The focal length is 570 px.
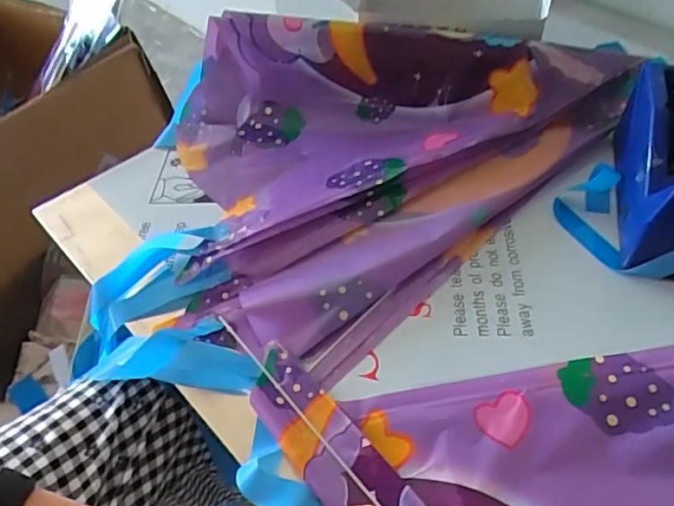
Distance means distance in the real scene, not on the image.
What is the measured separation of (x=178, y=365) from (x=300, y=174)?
250 mm

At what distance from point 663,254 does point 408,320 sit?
222 mm

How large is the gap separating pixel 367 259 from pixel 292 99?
0.270m

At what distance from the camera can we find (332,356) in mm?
469

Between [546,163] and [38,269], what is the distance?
817 millimetres

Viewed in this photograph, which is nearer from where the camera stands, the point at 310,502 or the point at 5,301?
the point at 310,502

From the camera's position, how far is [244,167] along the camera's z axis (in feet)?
2.095

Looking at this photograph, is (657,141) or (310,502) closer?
(310,502)

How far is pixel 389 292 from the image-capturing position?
0.501 meters

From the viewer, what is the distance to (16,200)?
95.0cm

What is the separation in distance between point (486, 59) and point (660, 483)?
432 mm

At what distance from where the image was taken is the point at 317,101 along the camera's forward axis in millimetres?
656

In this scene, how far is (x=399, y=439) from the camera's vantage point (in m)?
0.417

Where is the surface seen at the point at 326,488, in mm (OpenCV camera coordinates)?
(-7, 166, 401)

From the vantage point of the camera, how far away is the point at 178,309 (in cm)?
52.2

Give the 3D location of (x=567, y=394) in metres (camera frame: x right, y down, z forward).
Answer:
(0.174, 0.107, 0.427)

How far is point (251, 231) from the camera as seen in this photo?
0.546 metres

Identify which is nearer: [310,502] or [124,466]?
[310,502]

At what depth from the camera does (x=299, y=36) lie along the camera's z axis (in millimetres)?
654

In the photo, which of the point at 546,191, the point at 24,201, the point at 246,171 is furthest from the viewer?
the point at 24,201

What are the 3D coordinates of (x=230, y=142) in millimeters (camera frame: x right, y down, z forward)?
(-127, -132, 689)

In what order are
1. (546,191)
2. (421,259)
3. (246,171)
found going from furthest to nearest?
(246,171) > (546,191) > (421,259)

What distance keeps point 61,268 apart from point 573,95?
816 mm
